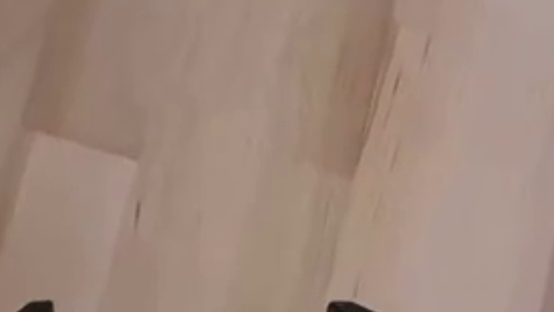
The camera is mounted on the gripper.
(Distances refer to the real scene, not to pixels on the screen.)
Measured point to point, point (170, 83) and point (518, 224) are 7.0 inches apart.
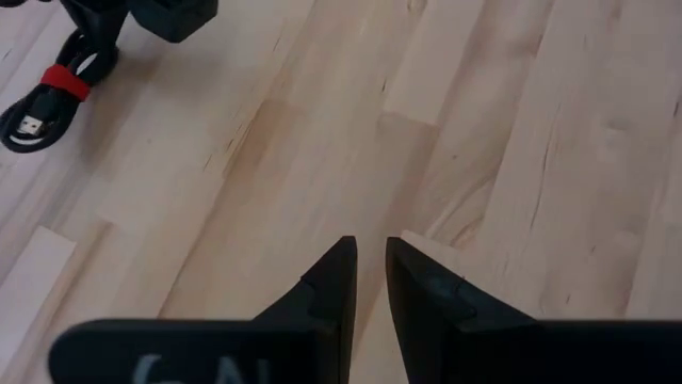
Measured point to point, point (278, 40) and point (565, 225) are 10.3 inches apart.
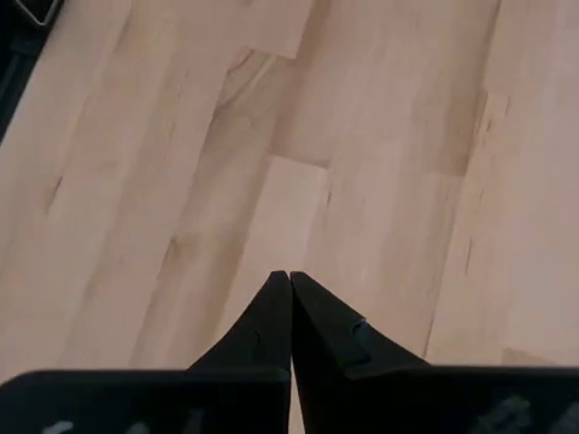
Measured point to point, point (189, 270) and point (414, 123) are 7.6 inches apart.
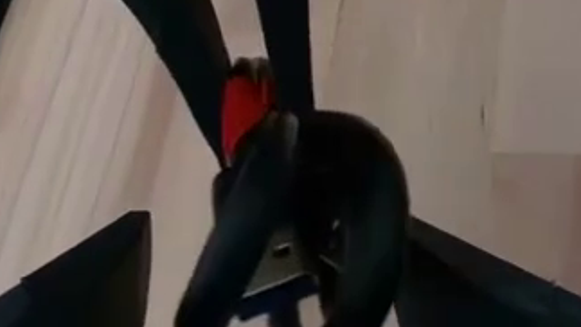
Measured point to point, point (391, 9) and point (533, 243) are 5.9 inches apart.
